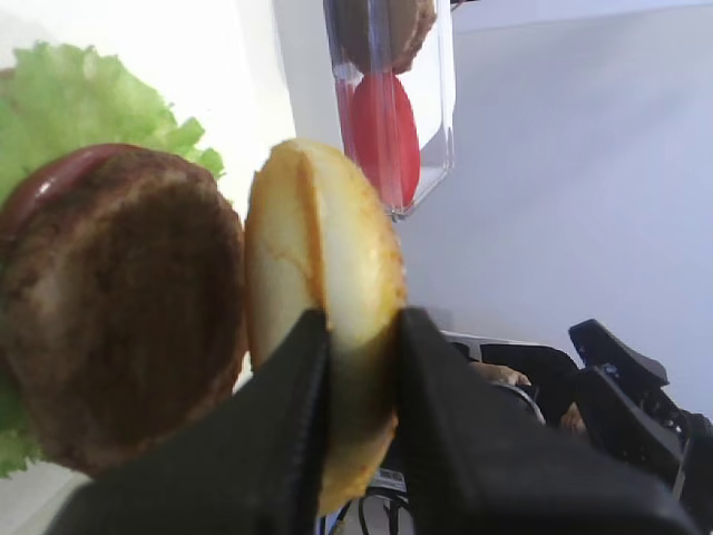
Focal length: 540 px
Determine whether the brown patty seen at [124, 302] or point [439, 389] is closer to the camera.
[A] the brown patty seen at [124, 302]
[B] point [439, 389]
Answer: [B]
Pick the farther one: point [146, 93] or point [692, 484].
[A] point [146, 93]
[B] point [692, 484]
Answer: [B]
What's the straight distance from the brown patty seen at [124, 302] over to point [157, 315]? (in inches)
Answer: 0.5in
Quick sanity check: point [549, 268] more than 120in out from the camera?
[A] Yes
[B] No
Answer: [B]
How much distance lies between point [439, 389] and point [407, 365], point to point?
[A] 1.2in
[B] 0.7in
Answer: [B]
Which one is closer to the lens, point [407, 365] or point [157, 315], in this image?
[A] point [157, 315]
[B] point [407, 365]
Answer: [B]
Work out how far point [61, 265] is from the camera's viewpoint.
[A] 3.2in
[B] 4.5in
Answer: [B]
What is the Euclidean distance between point [692, 484] and point [61, 265]?
[A] 8.4in
[B] 14.6in
Answer: [B]
